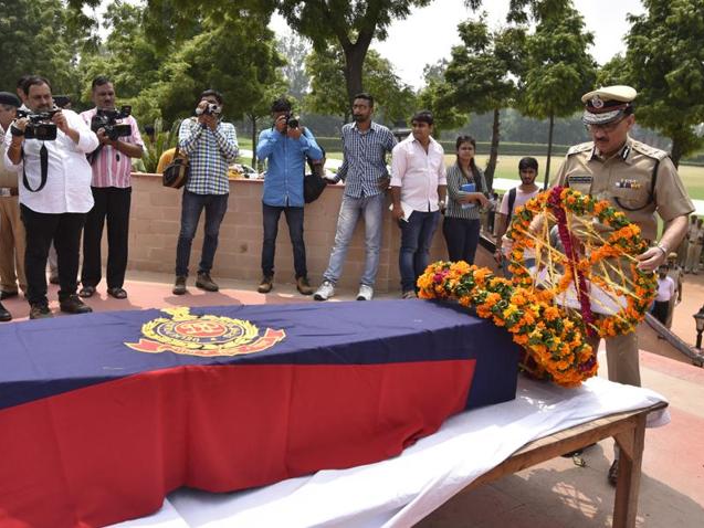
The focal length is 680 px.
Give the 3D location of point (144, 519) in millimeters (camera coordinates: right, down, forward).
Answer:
(-613, 755, 2008)

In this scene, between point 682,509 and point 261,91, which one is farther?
point 261,91

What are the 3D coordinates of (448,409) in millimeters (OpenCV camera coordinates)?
(384, 581, 2718)

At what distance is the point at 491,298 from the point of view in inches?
110

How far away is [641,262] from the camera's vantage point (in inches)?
113

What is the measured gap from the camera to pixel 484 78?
24512mm

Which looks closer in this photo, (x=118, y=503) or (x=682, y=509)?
(x=118, y=503)

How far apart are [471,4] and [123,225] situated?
25.3 feet

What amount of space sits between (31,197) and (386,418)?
3.37m

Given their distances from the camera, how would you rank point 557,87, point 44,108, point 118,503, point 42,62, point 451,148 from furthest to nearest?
1. point 451,148
2. point 42,62
3. point 557,87
4. point 44,108
5. point 118,503

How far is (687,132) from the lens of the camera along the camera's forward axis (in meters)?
16.8

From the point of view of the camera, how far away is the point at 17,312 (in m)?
5.35

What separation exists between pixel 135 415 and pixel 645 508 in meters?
2.38

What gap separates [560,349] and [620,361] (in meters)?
0.79

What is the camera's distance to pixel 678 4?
643 inches

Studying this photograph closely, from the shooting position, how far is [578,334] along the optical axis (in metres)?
2.87

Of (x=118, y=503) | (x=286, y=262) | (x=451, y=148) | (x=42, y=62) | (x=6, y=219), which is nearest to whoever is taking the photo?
(x=118, y=503)

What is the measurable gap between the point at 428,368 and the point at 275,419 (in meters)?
0.67

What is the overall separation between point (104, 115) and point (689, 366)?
504 centimetres

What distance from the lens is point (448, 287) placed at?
3072mm

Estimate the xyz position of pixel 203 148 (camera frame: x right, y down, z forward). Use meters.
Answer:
(-1.28, -1.00, 5.89)

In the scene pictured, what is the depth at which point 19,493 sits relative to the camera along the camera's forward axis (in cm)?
186

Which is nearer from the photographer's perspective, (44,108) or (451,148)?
(44,108)
